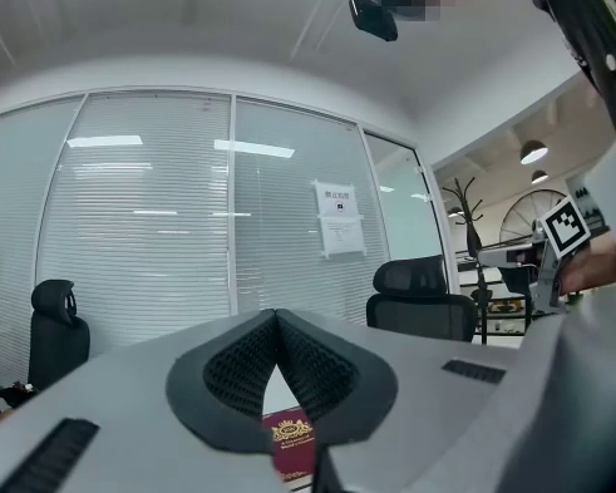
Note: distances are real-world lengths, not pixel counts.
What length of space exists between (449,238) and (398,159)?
0.959m

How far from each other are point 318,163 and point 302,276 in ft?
2.446

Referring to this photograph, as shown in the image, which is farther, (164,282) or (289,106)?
(289,106)

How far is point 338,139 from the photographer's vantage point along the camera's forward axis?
1.333 meters

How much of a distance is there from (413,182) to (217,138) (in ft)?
5.980

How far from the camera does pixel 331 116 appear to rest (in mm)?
1319

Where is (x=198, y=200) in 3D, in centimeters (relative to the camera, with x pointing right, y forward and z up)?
(-54.7, 82.4, 22.5)

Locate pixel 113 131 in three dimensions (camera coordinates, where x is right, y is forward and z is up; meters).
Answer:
(-1.112, 0.604, 0.641)

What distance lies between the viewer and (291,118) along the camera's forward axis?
1170 millimetres

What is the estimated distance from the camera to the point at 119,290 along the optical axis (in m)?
0.604

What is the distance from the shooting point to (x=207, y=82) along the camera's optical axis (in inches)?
35.28

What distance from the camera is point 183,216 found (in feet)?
2.569

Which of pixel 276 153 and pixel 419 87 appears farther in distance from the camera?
pixel 419 87

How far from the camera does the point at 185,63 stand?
0.823 m

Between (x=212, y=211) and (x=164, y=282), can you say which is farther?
(x=212, y=211)

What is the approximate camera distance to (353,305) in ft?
3.784

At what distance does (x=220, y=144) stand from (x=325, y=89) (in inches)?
47.25
